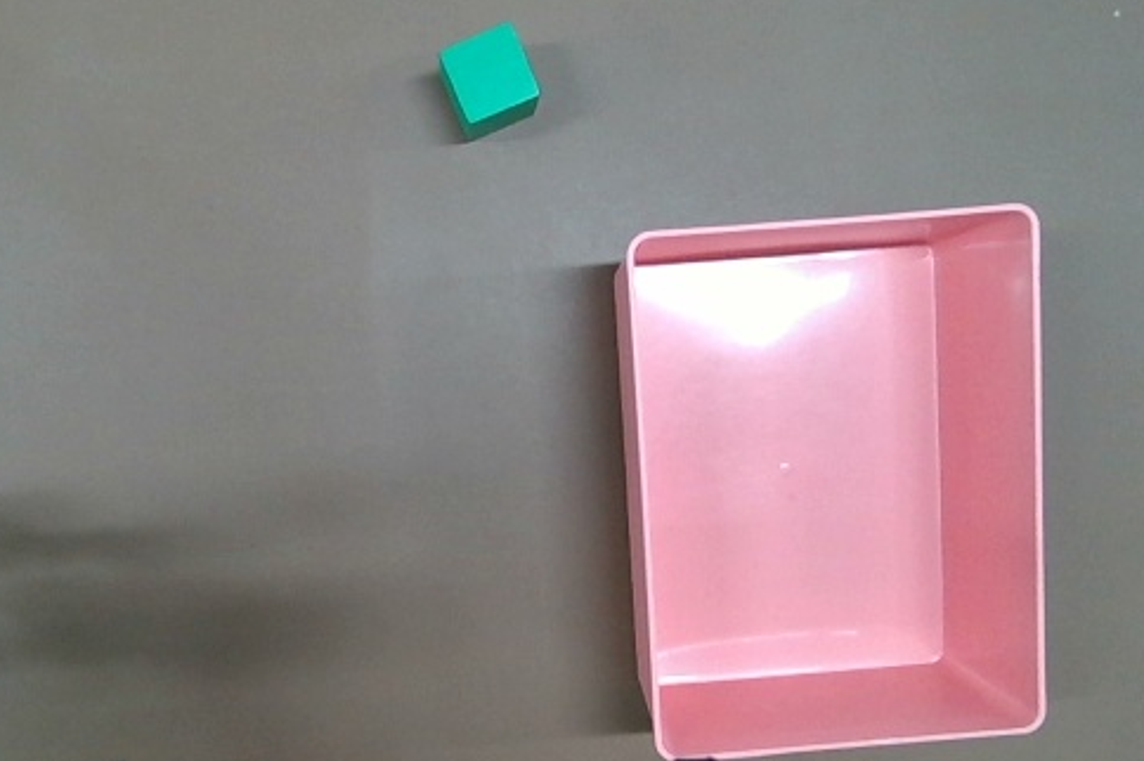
How far away from the viewer does the green cube @ <488, 72> sit, in inches? Format: JSON
Answer:
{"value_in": 22.6}
How far away from the viewer does the pink bin @ <833, 376> sit, in inches? Format: JSON
Answer:
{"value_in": 24.8}
Planning a pinch grasp: is the green cube @ <488, 72> narrower than the 1.1 inches finger gap? Format: JSON
Answer:
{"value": false}
